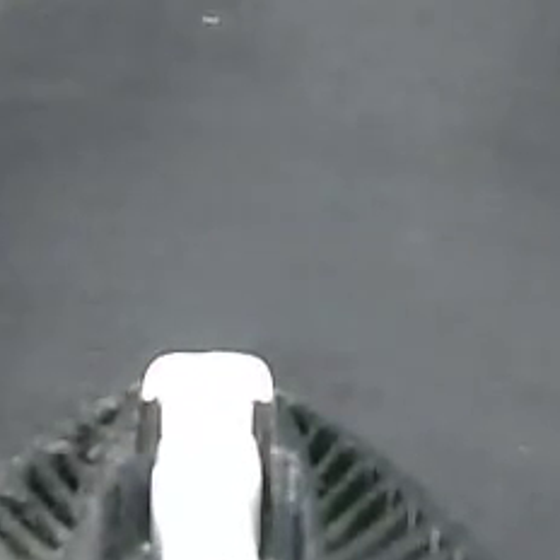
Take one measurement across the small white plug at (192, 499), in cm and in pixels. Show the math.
Real size: about 1.2 cm
Edge pixels: (150, 499), (264, 499)
Apparent size = 264 - 150 = 114 px
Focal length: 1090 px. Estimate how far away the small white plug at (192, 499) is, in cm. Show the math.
Distance = focal length * real size / apparent size = 1090 * 1.2 / 114 = 11.5 cm
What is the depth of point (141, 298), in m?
0.22
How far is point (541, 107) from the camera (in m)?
0.21
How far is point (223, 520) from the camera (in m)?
0.12
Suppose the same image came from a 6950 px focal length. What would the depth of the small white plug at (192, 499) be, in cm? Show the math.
Distance = focal length * real size / apparent size = 6950 * 1.2 / 114 = 73.2 cm
